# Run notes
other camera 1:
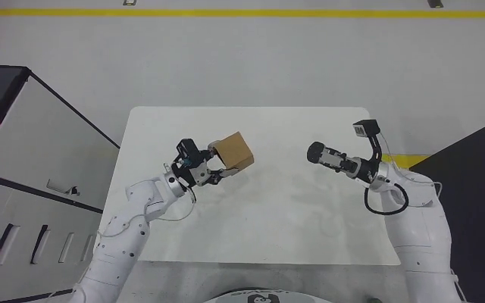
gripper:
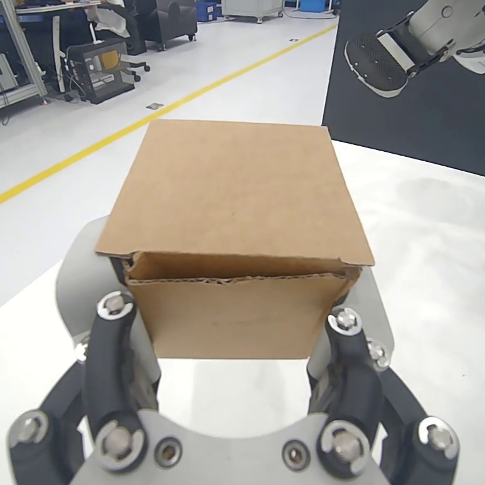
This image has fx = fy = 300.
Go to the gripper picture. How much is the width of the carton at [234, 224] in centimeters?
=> Approximately 8.5 centimeters.
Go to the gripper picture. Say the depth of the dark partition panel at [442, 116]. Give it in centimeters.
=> Looks like 93.9 centimeters.
